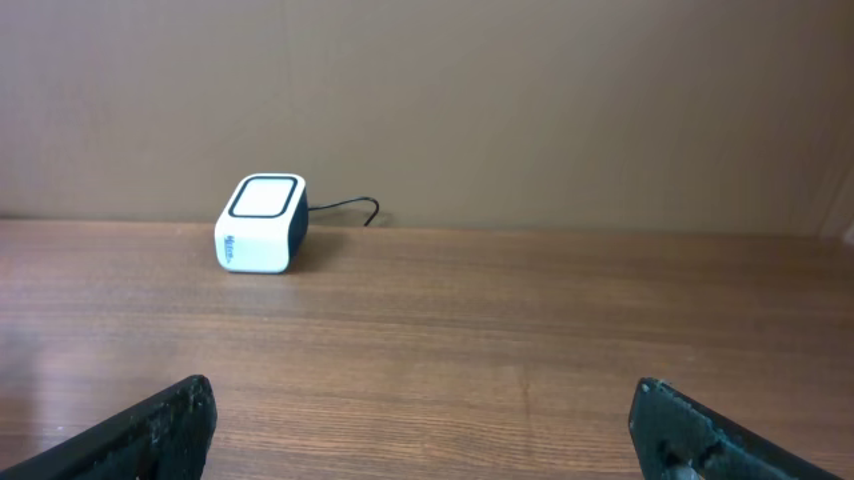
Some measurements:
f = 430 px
How far must the end effector move forward until its tips are level with the scanner at <263, 222>?
0.389 meters
Tell me which way, left or right, the TCP should go for the scanner at <263, 222>.
left
